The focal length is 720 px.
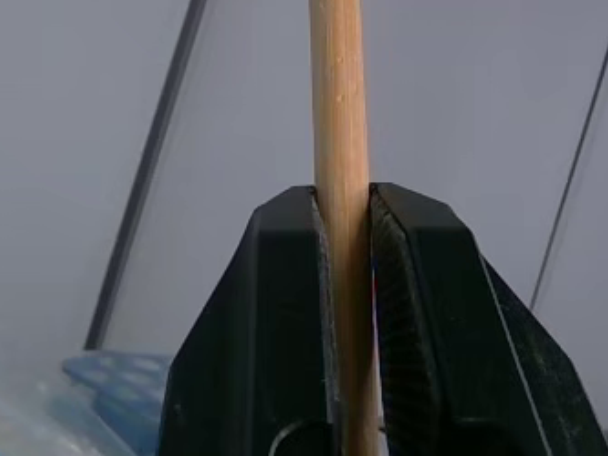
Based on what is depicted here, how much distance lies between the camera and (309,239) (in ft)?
0.253

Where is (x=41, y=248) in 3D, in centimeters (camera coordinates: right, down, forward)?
(-32.6, 2.6, 88.5)

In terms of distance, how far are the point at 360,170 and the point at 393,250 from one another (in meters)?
0.018

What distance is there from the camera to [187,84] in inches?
38.34

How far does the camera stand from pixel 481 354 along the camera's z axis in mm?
66

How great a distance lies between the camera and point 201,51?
972mm

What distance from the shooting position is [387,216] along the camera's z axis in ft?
0.277

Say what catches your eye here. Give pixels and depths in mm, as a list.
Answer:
- wooden chopsticks (335, 24): 96 mm

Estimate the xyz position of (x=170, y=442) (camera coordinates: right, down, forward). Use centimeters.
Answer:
(-1.1, 1.8, 6.2)

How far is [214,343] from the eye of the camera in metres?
0.068

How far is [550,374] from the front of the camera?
6.6cm

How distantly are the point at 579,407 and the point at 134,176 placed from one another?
92.5 centimetres

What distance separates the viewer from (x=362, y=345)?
0.088 m

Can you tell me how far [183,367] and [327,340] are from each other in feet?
0.045
